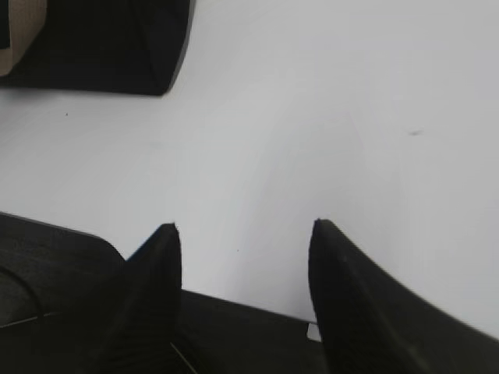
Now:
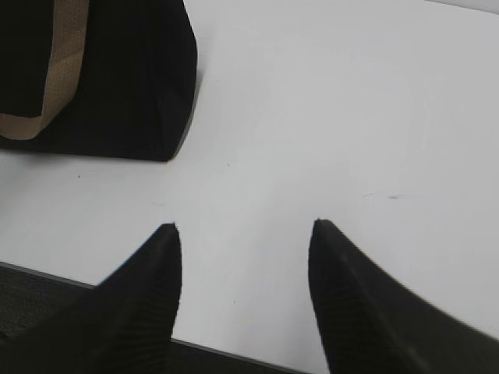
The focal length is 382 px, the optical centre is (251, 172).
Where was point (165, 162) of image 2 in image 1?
[160, 96]
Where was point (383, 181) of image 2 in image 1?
[405, 115]
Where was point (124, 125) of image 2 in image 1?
[108, 56]
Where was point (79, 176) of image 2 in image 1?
[66, 113]
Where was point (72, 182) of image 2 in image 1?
[59, 121]
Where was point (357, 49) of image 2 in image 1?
out of view
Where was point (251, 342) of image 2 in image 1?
[255, 290]
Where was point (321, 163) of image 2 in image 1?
[335, 95]
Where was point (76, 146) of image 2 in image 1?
[59, 80]
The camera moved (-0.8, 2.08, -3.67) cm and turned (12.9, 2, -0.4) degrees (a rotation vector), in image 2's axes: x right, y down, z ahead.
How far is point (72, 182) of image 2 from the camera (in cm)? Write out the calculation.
Match in image 1: (59, 121)
Lens distortion: small
Without the rotation = (59, 121) rotated by (-12.9, -2, 0.4) degrees = (43, 206)
Disparity in x = 43 - 72 = -29 px
Pixels from centre = 43 - 251 = -208 px
Depth = (focal length × move right - pixels from centre × move ahead) / disparity = (382 × (-0.8) - (-208) × (-3.67)) / (-29) = (-305.6 - 763.36) / (-29) = -1068.96 / (-29) = 36.9 cm
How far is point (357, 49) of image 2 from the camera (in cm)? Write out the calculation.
Match in image 1: out of view, so can't triangulate
Depth by eye ≈ 51.2 cm
